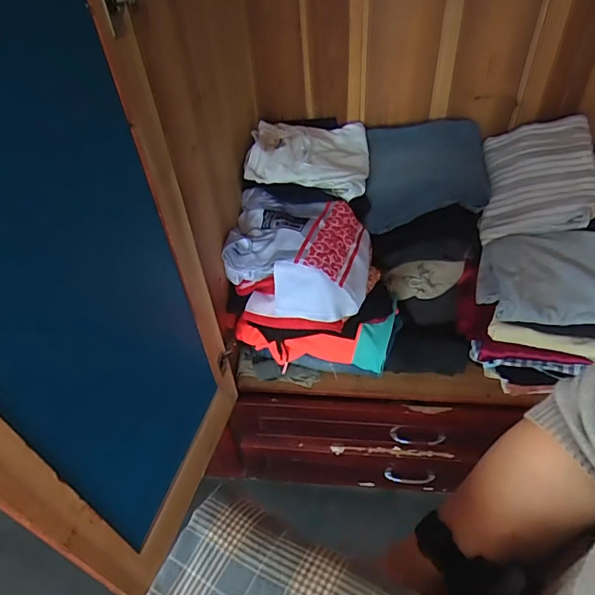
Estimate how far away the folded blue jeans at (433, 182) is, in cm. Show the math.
Edge pixels: (366, 186), (490, 186)
Real size: about 26.4 cm
Apparent size = 490 - 366 = 124 px
Focal length: about 470 px
Depth = focal length * real size / apparent size = 470 * 26.4 / 124 = 100.1 cm
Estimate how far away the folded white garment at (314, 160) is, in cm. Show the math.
Edge pixels: (244, 159), (369, 162)
Real size: about 26.3 cm
Apparent size = sqrt((369 - 244)^2 + (162 - 159)^2) = 125 px
Depth = focal length * real size / apparent size = 470 * 26.3 / 125 = 98.9 cm
